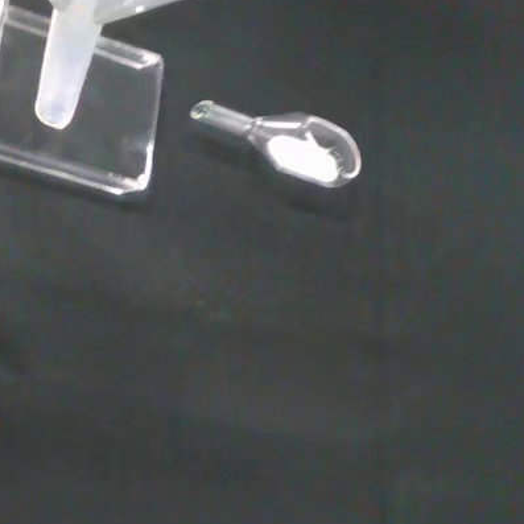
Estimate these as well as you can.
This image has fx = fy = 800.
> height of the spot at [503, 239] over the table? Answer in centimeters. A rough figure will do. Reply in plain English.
Its height is 0 centimetres.
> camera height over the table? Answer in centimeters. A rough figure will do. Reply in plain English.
The camera is at 36 centimetres.
